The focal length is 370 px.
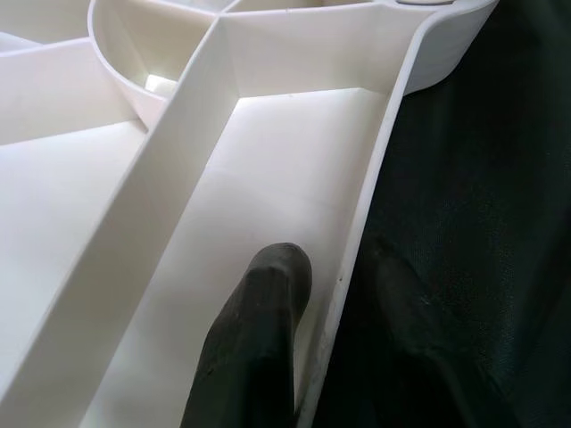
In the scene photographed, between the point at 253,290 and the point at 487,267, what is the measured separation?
0.269 ft

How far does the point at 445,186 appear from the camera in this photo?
132 mm

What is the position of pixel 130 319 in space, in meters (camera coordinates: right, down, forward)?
(-0.052, 0.035, 0.119)

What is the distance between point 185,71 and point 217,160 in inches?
1.41

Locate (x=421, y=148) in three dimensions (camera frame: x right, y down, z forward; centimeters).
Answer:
(5.3, -2.6, 14.5)

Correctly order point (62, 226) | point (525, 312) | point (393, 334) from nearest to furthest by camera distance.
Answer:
point (393, 334) → point (525, 312) → point (62, 226)

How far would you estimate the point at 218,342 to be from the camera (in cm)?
6.3

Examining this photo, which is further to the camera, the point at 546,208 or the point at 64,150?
the point at 64,150

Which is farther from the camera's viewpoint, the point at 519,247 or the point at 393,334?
the point at 519,247

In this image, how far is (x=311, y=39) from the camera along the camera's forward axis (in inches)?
5.34

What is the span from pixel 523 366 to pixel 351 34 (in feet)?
0.386

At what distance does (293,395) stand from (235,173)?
0.312 ft

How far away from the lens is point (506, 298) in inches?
4.30

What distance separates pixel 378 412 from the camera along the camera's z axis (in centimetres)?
6.9

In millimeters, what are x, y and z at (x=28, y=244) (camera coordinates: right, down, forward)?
(-99, 12, 138)

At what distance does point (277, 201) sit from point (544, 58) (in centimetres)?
12.7

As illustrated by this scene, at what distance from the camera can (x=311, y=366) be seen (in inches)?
2.86

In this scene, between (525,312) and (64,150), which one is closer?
(525,312)

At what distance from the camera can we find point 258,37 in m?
0.138

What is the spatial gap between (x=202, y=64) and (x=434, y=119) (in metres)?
0.094

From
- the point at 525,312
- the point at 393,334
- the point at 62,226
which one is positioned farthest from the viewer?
the point at 62,226

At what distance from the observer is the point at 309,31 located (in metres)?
0.133

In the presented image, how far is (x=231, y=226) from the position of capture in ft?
0.432
